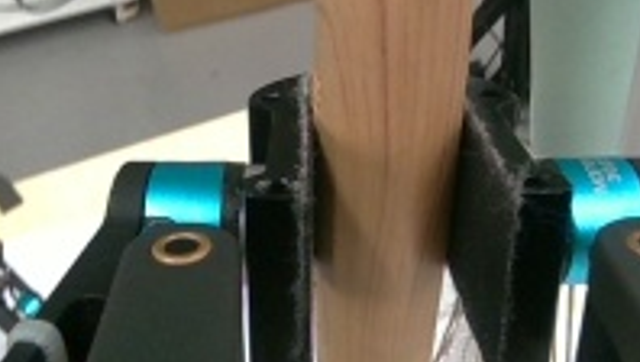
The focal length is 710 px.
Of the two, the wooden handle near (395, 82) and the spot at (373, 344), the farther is the spot at (373, 344).
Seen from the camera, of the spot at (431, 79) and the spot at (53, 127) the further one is the spot at (53, 127).
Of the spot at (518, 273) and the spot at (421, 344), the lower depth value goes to the spot at (518, 273).
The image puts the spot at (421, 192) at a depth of 9.4 centimeters.
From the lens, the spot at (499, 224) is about 8.3 centimeters away.
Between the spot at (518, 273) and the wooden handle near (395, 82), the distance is 2.6 centimeters.
